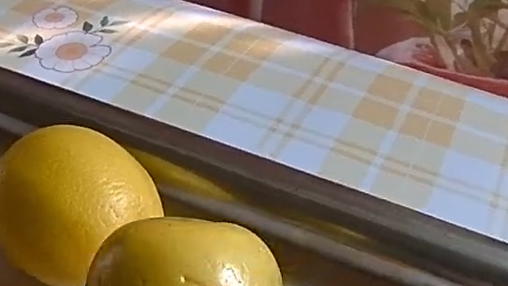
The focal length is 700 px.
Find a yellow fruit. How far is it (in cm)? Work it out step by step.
Location: (63, 188)
Edges: (6, 254), (121, 147)
Span in pixels = sqrt((121 - 6)**2 + (254 - 147)**2) = 157 px
Actual span ~ 5.3 cm
Distance = focal length * actual span / span in pixels = 700 * 5.3 / 157 = 23.6 cm
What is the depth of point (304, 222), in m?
0.25
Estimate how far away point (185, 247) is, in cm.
13.4
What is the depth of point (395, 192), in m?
0.28
